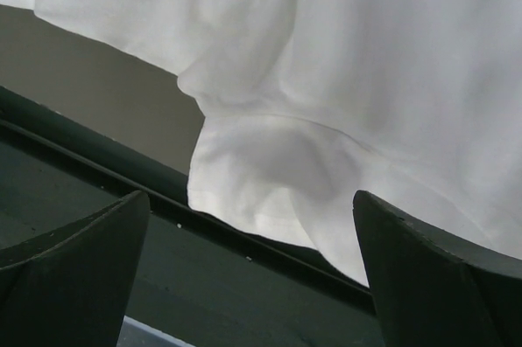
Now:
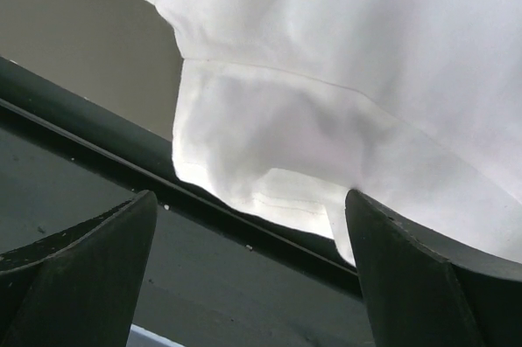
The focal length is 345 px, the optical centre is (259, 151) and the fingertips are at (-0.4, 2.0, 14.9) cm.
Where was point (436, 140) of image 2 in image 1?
[406, 171]
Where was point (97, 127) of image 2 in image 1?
[124, 161]
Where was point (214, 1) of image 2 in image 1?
[226, 78]
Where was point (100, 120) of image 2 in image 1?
[126, 156]
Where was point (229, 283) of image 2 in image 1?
[233, 290]
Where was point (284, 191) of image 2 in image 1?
[283, 211]
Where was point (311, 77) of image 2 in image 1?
[304, 119]
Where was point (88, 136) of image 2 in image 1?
[115, 168]
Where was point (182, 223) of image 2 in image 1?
[192, 239]
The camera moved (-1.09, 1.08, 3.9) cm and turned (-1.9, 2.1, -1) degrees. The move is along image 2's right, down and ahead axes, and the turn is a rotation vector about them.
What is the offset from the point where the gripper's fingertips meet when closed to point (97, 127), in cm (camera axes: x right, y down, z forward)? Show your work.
Same point in image 1: (124, 161)
Lens distortion: small
Corrected for the turn = (124, 161) rotated by (1.9, -2.1, 1) degrees = (109, 147)
Parallax in y = 147 − 127 = 20 px
Pixels from centre = 147 − 151 = -4 px
Depth = (focal length × move down − pixels from centre × move ahead) ÷ parallax = (345 × 1.08 − (-4) × 3.9) ÷ 20 = (372.6 − (-15.6)) ÷ 20 = 388.2 ÷ 20 = 19.4 cm
Right of the camera = (x − centre x) × depth ÷ focal length = (97 − 259) × 19.4 ÷ 345 = -9.1 cm
Down from the camera = (y − centre y) × depth ÷ focal length = (127 − 151) × 19.4 ÷ 345 = -1.3 cm
From the fingertips = (right, down, depth) − fingertips = (-9.1, -1.3, 19.4) − (-0.4, 2.0, 14.9) = (-8.7, -3.3, 4.5) cm
Between the fingers? no
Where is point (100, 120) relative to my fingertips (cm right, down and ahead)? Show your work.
Same point in image 1: (126, 156)
Lens distortion: small
Corrected for the turn = (126, 156) rotated by (1.9, -2.1, 1) degrees = (111, 142)
Parallax in y = 142 − 120 = 22 px
Pixels from centre = 142 − 151 = -9 px
Depth = (focal length × move down − pixels from centre × move ahead) ÷ parallax = (345 × 1.08 − (-9) × 3.9) ÷ 22 = (372.6 − (-35.1)) ÷ 22 = 407.7 ÷ 22 = 18.5 cm
Right of the camera = (x − centre x) × depth ÷ focal length = (100 − 259) × 18.5 ÷ 345 = -8.5 cm
Down from the camera = (y − centre y) × depth ÷ focal length = (120 − 151) × 18.5 ÷ 345 = -1.7 cm
From the fingertips = (right, down, depth) − fingertips = (-8.5, -1.7, 18.5) − (-0.4, 2.0, 14.9) = (-8.1, -3.7, 3.6) cm
Between the fingers? no
